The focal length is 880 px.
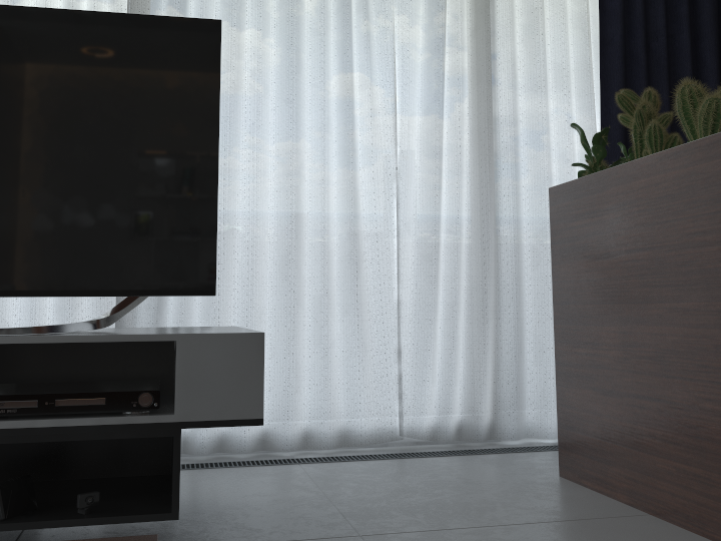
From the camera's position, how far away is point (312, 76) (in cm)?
366

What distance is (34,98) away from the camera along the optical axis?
2.13 m

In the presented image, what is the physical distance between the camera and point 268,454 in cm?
355

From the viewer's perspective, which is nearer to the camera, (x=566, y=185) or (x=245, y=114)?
(x=566, y=185)

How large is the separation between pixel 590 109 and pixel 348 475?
191 centimetres

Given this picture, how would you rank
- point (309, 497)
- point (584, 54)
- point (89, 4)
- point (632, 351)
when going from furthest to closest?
point (584, 54), point (89, 4), point (309, 497), point (632, 351)

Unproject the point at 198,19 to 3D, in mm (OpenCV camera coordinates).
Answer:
(-413, -638, 2217)

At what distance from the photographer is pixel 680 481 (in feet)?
7.50

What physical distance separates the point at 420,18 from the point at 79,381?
2206 millimetres

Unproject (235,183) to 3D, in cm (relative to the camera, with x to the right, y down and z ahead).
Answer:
(-50, -35, 355)

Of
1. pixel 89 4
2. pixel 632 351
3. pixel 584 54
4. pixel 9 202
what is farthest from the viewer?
pixel 584 54

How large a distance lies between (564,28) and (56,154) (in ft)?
8.26

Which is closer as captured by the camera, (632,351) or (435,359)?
(632,351)

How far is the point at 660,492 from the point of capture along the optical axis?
2384 mm

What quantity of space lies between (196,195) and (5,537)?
887 mm

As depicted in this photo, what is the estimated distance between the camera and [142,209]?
2.17m

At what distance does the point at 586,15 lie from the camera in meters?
3.86

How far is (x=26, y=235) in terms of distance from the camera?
83.2 inches

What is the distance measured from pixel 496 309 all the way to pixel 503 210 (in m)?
0.42

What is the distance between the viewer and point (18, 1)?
3406 mm

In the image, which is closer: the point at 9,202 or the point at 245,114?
the point at 9,202

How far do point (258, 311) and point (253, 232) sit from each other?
1.01 feet

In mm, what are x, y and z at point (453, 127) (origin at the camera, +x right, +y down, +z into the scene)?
(398, -613, 3758)
